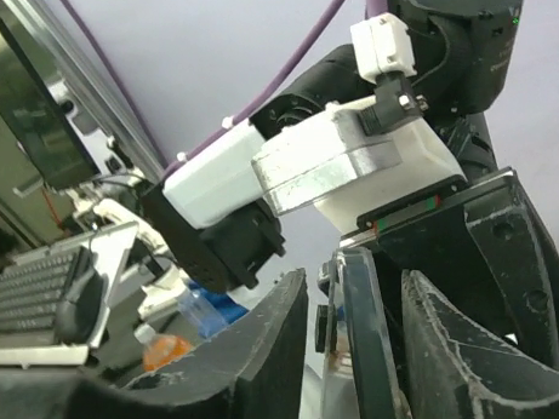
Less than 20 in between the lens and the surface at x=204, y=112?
nope

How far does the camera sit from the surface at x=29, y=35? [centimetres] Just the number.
80.8

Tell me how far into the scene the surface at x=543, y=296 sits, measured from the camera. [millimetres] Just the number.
186

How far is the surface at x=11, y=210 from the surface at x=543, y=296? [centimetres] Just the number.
557.6

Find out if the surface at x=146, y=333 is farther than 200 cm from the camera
nope

